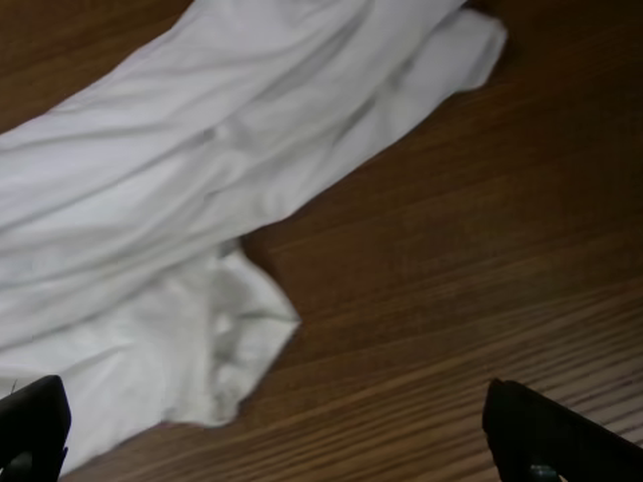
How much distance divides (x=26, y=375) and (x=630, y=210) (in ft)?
1.197

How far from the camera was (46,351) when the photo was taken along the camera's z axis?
0.808ft

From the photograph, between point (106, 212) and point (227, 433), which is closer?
point (227, 433)

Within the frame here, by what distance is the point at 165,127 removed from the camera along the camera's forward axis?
10.56 inches

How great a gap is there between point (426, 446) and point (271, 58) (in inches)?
9.75

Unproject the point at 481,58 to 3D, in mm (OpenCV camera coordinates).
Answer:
(98, -113, 275)

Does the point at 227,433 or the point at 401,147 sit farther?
the point at 401,147

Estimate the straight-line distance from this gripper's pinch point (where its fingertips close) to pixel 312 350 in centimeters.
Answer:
15.5

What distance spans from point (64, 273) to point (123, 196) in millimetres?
60

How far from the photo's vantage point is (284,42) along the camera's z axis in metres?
0.277

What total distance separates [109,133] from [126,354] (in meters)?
0.139

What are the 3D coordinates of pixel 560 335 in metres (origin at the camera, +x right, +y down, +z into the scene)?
(0.131, 0.052, 0.249)

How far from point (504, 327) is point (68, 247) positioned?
26.1cm

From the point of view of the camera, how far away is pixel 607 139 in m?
0.267

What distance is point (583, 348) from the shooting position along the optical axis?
0.248 metres

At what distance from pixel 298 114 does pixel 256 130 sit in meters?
0.028

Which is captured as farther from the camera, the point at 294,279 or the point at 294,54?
the point at 294,54

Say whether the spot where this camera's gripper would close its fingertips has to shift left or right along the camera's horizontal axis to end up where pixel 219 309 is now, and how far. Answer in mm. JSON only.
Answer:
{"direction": "left", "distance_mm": 52}

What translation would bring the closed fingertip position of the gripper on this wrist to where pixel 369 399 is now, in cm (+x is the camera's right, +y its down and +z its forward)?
(3.4, 5.3, 14.9)

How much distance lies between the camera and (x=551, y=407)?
8.0 centimetres

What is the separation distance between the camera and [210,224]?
0.849 ft

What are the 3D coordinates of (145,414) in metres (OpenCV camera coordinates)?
(-0.101, 0.100, 0.241)

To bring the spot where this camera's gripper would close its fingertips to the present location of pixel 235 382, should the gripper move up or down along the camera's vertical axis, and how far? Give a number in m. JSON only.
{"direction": "down", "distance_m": 0.046}

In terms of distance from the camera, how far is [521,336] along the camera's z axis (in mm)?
249

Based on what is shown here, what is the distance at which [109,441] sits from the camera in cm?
23.8
